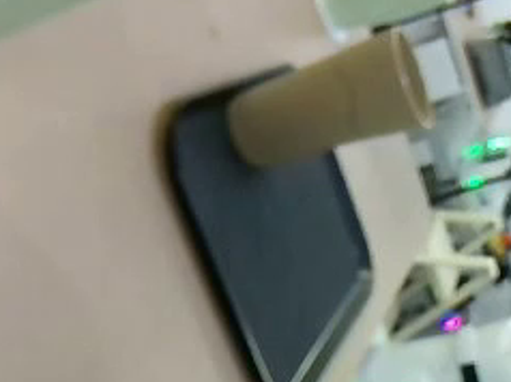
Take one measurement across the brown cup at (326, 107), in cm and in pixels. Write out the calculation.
Physical span ≈ 6.6 cm
Endpoints: (313, 65), (338, 143)
Apparent span = √((338 − 313)² + (143 − 65)²) = 82 px
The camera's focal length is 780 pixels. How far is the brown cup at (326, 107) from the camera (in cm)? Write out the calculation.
Distance from the camera = focal length × physical span / apparent span = 780 × 6.6 / 82 = 62.8 cm
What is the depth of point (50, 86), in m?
0.435
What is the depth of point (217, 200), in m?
0.597
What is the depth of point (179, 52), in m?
0.597
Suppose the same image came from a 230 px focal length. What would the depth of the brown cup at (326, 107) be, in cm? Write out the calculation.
Distance from the camera = focal length × physical span / apparent span = 230 × 6.6 / 82 = 18.5 cm
